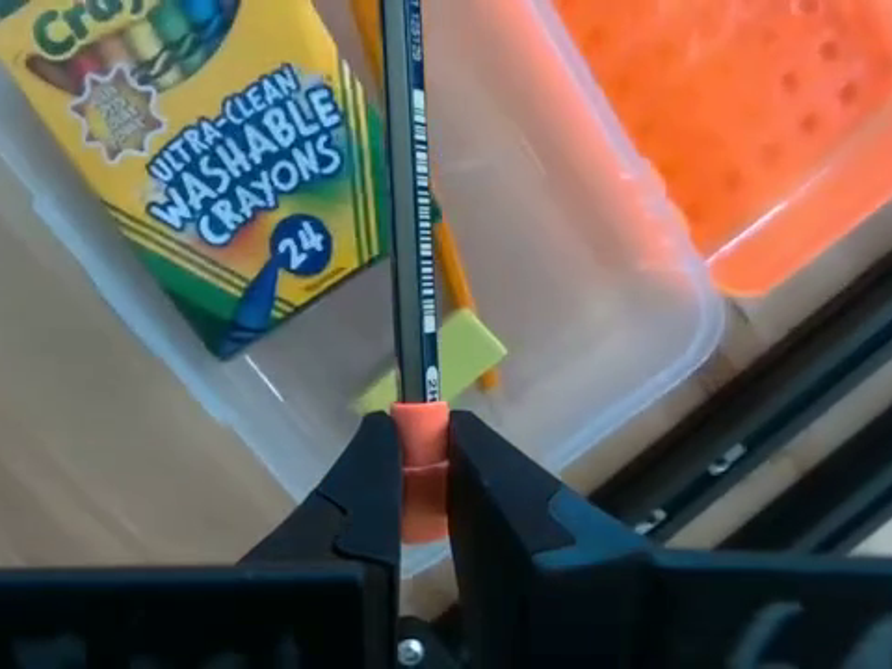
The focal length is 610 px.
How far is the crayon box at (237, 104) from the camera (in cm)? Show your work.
Real size ≈ 7.2 cm
Edges: (101, 199), (332, 39)
Apparent size = √((332 − 101)² + (199 − 39)²) = 281 px
Distance = focal length × real size / apparent size = 610 × 7.2 / 281 = 15.6 cm
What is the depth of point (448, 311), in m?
0.197
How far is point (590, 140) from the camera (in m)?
0.204
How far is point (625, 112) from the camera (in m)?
0.202
